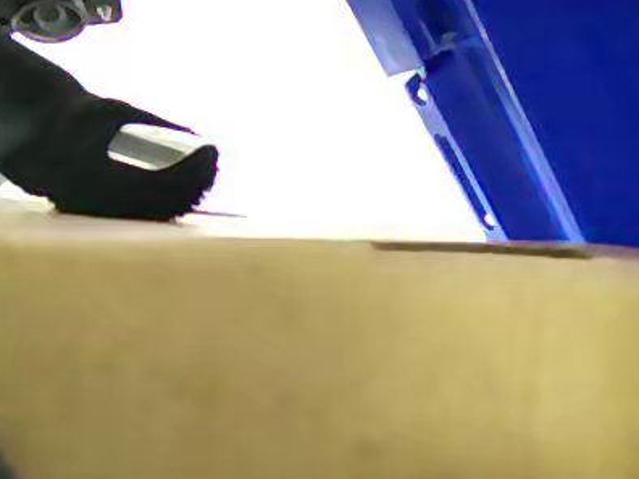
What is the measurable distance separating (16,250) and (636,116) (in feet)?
0.756

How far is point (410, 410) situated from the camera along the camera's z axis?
0.097m

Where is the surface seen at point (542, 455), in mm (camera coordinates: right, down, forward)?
(27, 26, 104)

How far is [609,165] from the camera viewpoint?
0.266 meters

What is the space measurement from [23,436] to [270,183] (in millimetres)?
624

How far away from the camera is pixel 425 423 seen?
9.7 cm

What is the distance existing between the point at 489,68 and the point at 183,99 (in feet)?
1.632

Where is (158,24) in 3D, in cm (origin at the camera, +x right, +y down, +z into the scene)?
(-11.5, -15.5, 65.5)

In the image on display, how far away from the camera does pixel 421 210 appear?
57.8 cm

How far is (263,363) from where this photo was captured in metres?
0.090

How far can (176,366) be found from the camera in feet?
0.285

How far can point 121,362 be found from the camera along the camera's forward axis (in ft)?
0.278

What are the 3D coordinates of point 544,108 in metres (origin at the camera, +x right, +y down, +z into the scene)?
(0.064, -0.037, 0.248)

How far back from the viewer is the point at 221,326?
0.291 ft

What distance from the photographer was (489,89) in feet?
0.799

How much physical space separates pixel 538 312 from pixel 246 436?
3.9 cm
